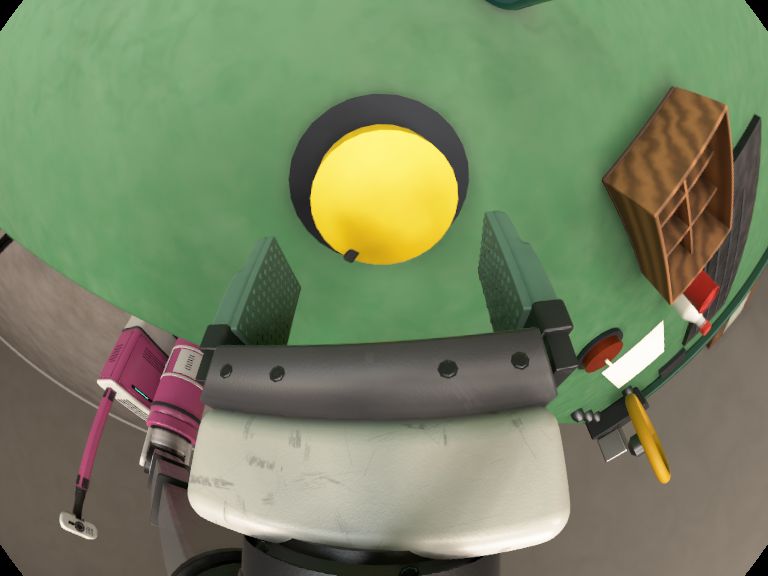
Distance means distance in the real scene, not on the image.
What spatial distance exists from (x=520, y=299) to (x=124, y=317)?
2277 mm

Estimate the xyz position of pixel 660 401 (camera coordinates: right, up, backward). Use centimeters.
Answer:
(265.4, -109.0, -155.6)

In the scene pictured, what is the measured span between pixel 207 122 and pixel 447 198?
191 millimetres

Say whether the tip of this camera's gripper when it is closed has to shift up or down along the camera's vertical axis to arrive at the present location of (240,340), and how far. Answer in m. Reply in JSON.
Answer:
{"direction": "down", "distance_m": 0.036}

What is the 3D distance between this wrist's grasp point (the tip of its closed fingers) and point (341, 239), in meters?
0.06

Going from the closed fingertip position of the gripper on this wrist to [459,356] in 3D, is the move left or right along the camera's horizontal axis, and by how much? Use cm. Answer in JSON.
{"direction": "right", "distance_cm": 1.9}

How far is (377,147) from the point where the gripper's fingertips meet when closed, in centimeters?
6.8

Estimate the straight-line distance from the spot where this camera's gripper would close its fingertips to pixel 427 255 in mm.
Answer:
141

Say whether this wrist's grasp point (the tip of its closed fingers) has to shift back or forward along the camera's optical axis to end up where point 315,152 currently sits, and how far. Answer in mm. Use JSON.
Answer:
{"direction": "forward", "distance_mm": 52}

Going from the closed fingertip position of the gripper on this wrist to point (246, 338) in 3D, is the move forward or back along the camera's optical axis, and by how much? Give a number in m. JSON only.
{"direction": "back", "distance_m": 0.036}

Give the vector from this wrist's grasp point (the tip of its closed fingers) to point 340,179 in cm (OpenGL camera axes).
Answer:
(-2.5, 4.8, -2.6)

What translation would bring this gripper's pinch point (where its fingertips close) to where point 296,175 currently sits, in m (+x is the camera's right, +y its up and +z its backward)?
(-0.065, 0.069, -0.062)

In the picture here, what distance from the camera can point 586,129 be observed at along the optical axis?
182 mm

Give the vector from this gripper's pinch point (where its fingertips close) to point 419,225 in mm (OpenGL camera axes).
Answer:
(25, 24, -47)

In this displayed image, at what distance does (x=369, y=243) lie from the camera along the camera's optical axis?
0.18 m

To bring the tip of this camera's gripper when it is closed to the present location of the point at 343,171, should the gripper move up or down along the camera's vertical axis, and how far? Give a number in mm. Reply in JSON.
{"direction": "up", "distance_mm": 52}

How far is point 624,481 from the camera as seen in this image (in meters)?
1.49

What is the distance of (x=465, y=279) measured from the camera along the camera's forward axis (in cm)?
28.8

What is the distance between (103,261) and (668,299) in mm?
756

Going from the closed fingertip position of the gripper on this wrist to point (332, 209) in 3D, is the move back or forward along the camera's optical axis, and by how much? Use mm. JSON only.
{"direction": "forward", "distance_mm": 38}
